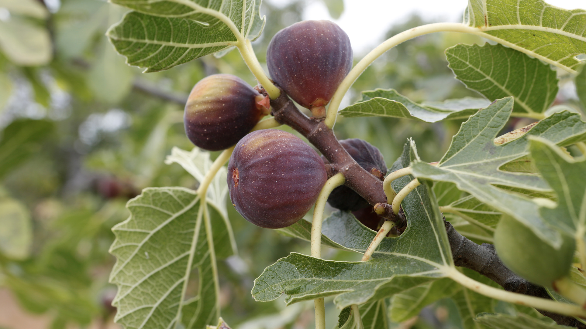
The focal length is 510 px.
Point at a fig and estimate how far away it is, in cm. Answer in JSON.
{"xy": [274, 178], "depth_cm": 22.3}
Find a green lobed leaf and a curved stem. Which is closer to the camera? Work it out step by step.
Green lobed leaf: pixel (375, 272), depth: about 21.4 cm
Curved stem: pixel (380, 52), depth: about 25.3 cm
Depths: 21.4 < 25.3
Closer: green lobed leaf
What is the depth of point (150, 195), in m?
0.309
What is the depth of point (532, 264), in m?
0.174
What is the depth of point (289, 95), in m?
0.259
